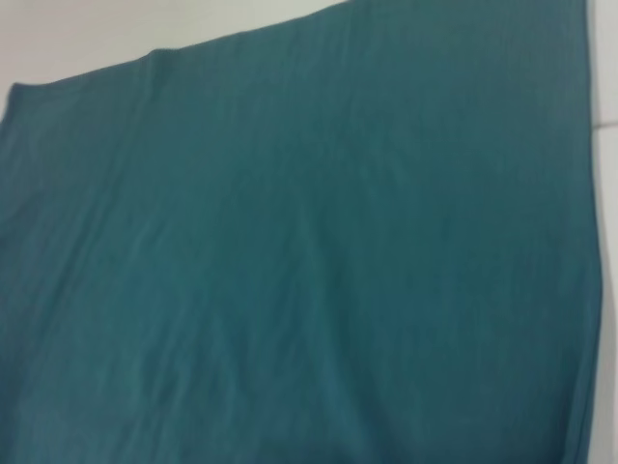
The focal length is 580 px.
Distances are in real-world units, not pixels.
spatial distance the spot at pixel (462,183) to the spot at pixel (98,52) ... 42.8 cm
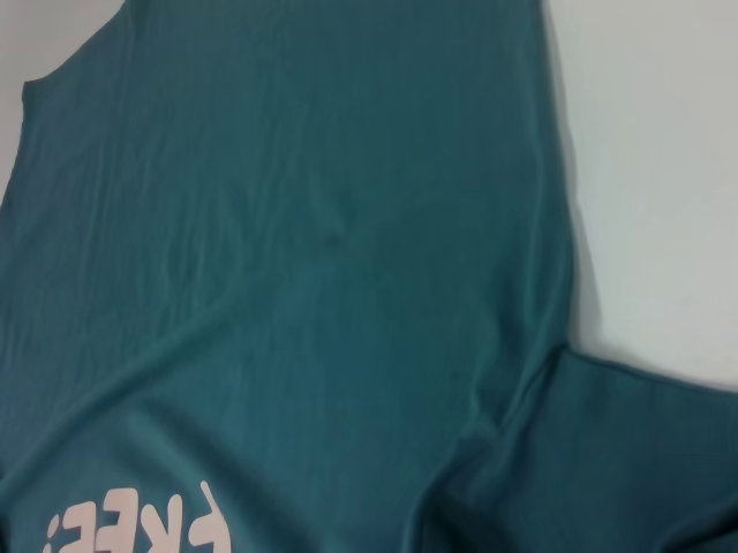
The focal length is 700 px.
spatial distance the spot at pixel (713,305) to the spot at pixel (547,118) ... 10.6 cm
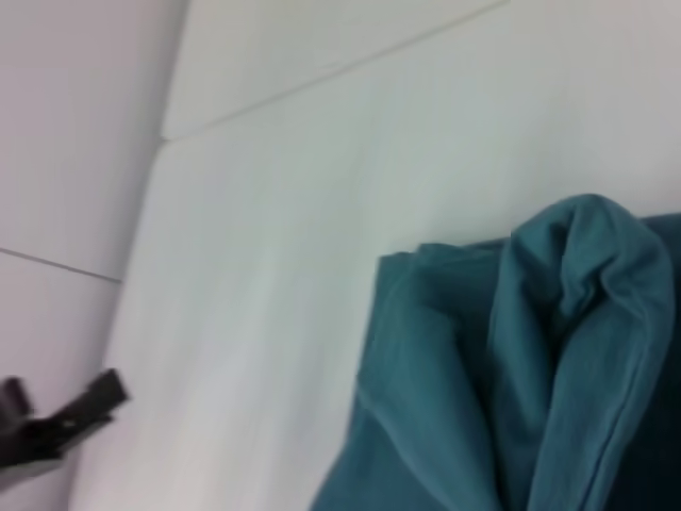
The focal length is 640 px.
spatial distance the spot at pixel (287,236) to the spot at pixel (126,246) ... 30.6 cm
